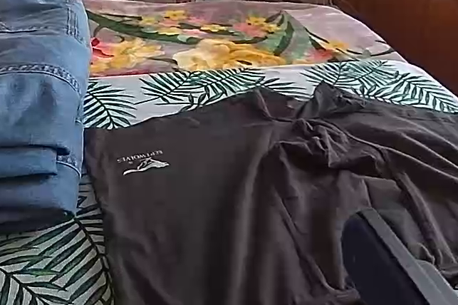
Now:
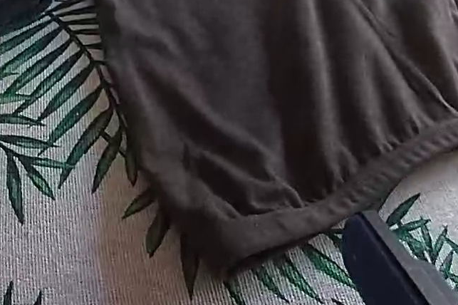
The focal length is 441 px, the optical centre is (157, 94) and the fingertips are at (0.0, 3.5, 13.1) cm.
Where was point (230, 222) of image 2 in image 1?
out of view
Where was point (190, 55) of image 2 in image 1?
[158, 254]
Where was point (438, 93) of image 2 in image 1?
[323, 277]
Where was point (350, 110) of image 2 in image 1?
[251, 291]
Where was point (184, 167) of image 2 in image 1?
out of view
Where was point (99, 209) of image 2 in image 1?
out of view
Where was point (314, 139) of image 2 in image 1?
out of view
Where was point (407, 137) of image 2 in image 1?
out of view
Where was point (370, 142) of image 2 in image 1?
out of view
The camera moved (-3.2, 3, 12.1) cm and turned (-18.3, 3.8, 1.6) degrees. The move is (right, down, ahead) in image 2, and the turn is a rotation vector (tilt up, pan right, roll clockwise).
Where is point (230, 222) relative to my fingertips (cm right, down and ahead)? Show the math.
Match in image 1: out of view, so can't triangulate
Depth by eye ~ 12.3 cm
Right of the camera = (x - centre x) * depth / focal length = (230 - 157) * 12.3 / 441 = 2.0 cm
Down from the camera = (y - centre y) * depth / focal length = (222 - 94) * 12.3 / 441 = 3.6 cm
From the fingertips = (right, down, depth) - fingertips = (2.0, 3.6, 12.3) - (0.0, 3.5, 13.1) = (2.0, 0.1, -0.8) cm
Between the fingers? maybe
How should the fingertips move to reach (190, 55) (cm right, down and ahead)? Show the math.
Match in image 1: (158, 254)
Lens distortion: small
Without the rotation = (158, 254) rotated by (18.3, -3.8, -1.6) degrees = (132, 107)
Shift in x = 132 - 190 = -58 px
Pixels from centre = 132 - 157 = -25 px
Depth = (focal length * move right - pixels from centre * move ahead) / shift = (441 * (-3.2) - (-25) * 12.1) / (-58) = (-1411.2 - (-302.5)) / (-58) = -1108.7 / (-58) = 19.1 cm
Right of the camera = (x - centre x) * depth / focal length = (190 - 157) * 19.1 / 441 = 1.4 cm
Down from the camera = (y - centre y) * depth / focal length = (55 - 94) * 19.1 / 441 = -1.7 cm
From the fingertips = (right, down, depth) - fingertips = (1.4, -1.7, 19.1) - (0.0, 3.5, 13.1) = (1.4, -5.2, 6.0) cm
Between the fingers? no
